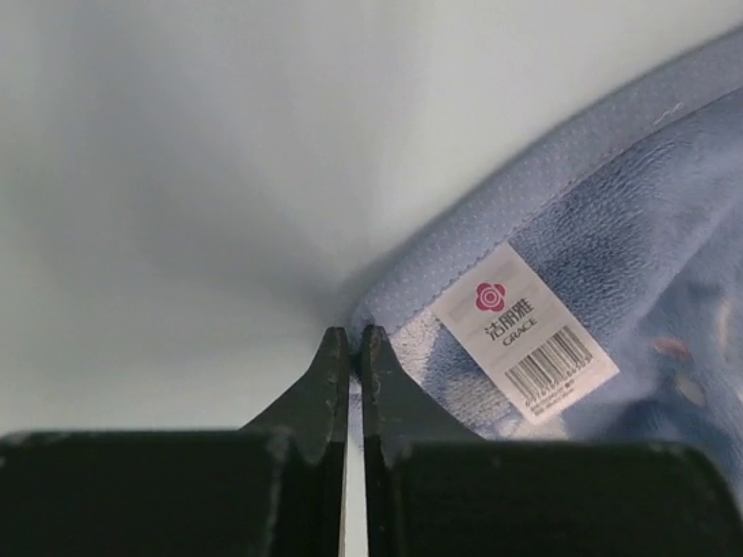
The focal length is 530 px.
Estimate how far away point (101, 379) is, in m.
0.136
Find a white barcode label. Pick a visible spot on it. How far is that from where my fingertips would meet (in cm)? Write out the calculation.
Where the fingertips would meet: at (352, 334), depth ≈ 14.9 cm
White barcode label: at (526, 333), depth ≈ 16.8 cm
Forward = object depth − fingertip depth = 16.8 − 14.9 = 1.9 cm
Right of the fingertips ≈ 5.5 cm
Down from the fingertips ≈ 0.2 cm
Distance = √(forward² + right² + down²) = √(1.9² + 5.5² + 0.2²) = 5.8 cm
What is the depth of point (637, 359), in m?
0.179
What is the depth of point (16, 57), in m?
0.109
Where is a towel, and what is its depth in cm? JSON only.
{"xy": [658, 219], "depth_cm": 16.3}
